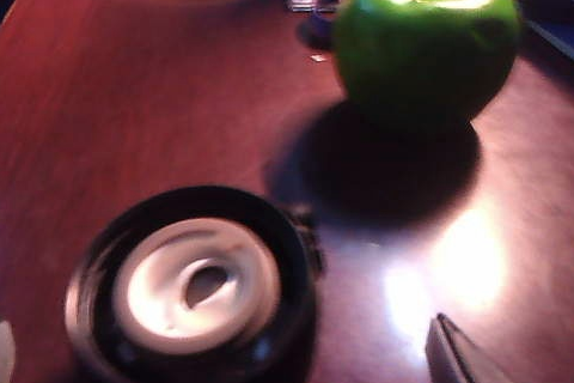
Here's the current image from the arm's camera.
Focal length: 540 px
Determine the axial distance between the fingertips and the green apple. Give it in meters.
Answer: 0.135
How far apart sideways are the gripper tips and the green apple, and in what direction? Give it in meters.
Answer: right 0.066
